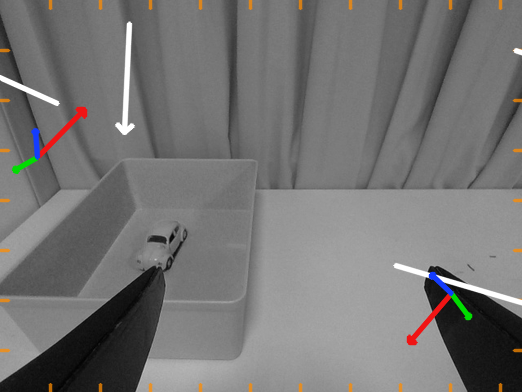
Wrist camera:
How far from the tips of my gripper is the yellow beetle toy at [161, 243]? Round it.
37 cm.
